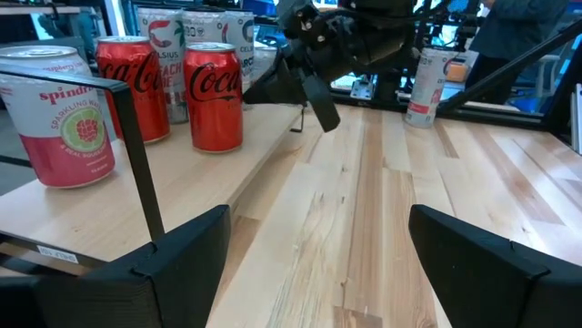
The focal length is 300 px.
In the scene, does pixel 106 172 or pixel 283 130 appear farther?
pixel 283 130

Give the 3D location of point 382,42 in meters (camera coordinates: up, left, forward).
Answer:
(0.136, -0.097, 0.319)

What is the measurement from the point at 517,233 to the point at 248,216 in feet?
1.039

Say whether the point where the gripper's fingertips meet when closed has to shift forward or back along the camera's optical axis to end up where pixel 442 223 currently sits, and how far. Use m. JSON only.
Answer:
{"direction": "back", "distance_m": 0.022}

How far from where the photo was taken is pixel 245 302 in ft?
0.792

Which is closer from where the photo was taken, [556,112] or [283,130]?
[283,130]

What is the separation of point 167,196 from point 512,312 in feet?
0.913

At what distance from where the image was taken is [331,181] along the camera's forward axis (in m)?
0.414

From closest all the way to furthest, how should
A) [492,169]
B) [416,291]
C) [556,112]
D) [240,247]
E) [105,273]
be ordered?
[105,273]
[416,291]
[240,247]
[492,169]
[556,112]

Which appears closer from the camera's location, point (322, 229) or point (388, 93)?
point (322, 229)

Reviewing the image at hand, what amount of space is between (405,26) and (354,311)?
11.37 inches

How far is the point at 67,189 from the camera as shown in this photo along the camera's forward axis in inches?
10.85

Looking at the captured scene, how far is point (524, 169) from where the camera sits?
492 millimetres

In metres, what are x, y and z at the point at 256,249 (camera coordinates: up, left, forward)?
(-0.082, 0.036, 0.294)

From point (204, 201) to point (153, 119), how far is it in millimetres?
160

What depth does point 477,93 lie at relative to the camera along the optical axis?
2.161ft

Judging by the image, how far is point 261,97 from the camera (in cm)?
36.3

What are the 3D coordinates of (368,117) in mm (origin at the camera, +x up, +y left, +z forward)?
(109, -167, 655)

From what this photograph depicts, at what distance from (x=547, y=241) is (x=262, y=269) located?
1.073 feet

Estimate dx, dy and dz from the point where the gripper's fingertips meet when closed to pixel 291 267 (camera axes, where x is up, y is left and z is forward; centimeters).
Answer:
(-7.5, 1.2, 16.8)

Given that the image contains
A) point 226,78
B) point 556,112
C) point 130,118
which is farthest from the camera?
point 556,112

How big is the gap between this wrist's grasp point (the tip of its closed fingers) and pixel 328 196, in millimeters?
276

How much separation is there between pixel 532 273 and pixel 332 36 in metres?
0.302

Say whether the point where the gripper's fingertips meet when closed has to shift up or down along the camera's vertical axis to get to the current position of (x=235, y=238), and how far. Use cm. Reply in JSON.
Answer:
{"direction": "down", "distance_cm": 5.4}

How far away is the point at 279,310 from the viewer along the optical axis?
0.780 ft

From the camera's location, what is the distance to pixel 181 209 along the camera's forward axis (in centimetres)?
26.9

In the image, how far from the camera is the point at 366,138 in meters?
0.550
